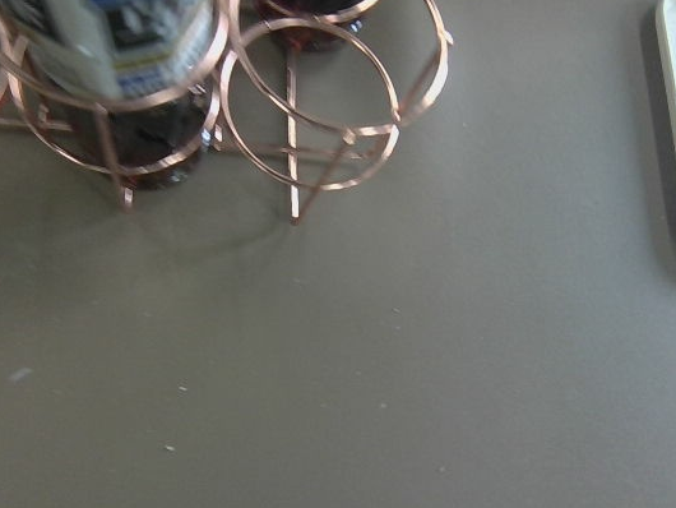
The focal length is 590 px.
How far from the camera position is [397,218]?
13.25 inches

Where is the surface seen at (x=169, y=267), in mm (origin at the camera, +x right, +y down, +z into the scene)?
(-85, 7, 296)

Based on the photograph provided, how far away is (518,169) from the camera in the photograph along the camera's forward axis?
36.7 cm

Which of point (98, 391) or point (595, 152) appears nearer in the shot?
point (98, 391)

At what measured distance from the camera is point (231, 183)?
315 mm

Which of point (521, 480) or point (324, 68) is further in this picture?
point (324, 68)

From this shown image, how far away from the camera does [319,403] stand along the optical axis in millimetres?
300

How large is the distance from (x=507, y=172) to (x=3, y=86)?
0.924ft

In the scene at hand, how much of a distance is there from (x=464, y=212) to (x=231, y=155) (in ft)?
0.452

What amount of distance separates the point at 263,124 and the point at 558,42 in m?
0.212

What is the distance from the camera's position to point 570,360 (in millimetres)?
344

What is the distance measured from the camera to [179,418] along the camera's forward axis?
0.281m

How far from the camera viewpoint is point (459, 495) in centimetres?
30.8

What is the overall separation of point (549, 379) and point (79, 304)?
253 mm

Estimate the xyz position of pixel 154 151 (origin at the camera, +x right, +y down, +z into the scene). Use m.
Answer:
(-0.083, -0.046, 0.266)

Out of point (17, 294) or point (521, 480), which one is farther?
point (521, 480)

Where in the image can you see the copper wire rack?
(291, 141)

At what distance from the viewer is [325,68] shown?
0.348m
